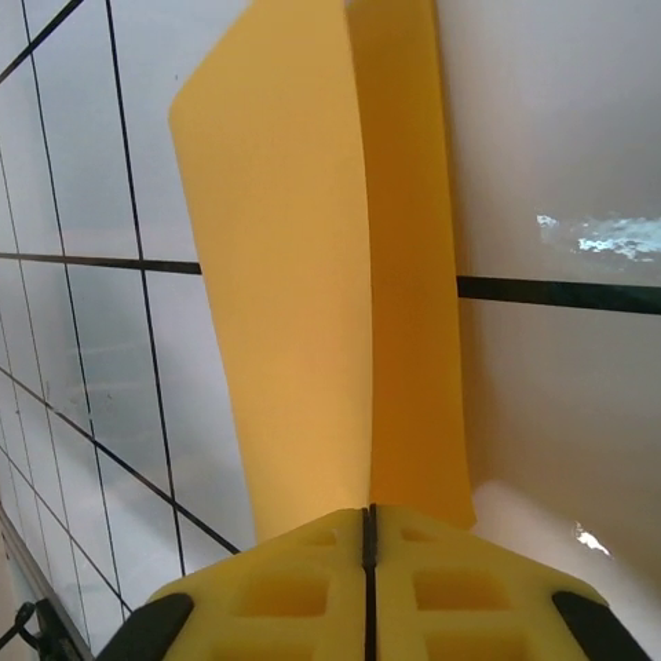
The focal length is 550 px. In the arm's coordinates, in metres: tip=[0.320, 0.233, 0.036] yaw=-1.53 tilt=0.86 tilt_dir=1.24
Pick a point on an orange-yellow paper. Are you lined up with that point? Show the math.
Orange-yellow paper: at (324, 237)
Where the gripper would land if lowered straight down: (435, 502)
Error right in the picture ≈ -0.030 m
Error up in the picture ≈ 0.050 m
Picture right, in the arm's axes = (cos(yaw), sin(yaw)) = (cos(-1.53), sin(-1.53)) = (0.041, -0.999)
Picture up, in the arm's axes = (-sin(yaw), cos(yaw)) = (0.999, 0.041)
Move = error right × picture right + error up × picture up = -0.030 × (0.041, -0.999) + 0.050 × (0.999, 0.041) = (0.049, 0.032) m
New position = tip + move = (0.320, 0.233) + (0.049, 0.032) = (0.369, 0.265) m
Length of the move = √(0.049² + 0.032²) = 0.059 m
Lined up (within 0.02 m)? 0.059 ≥ 0.02, so no
